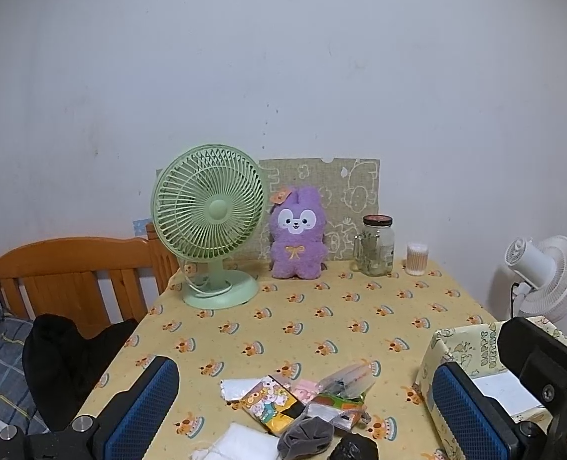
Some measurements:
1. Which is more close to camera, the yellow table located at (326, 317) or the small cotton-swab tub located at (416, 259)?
The yellow table.
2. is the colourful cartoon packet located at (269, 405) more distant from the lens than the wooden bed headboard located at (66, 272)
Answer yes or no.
No.
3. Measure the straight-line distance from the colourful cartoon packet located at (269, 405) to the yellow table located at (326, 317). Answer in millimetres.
Approximately 268 mm.
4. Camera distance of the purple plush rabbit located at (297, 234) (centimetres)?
Approximately 71.5 cm.
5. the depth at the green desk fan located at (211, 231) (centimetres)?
Approximately 52.6 cm.
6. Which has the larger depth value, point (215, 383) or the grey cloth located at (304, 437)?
Point (215, 383).
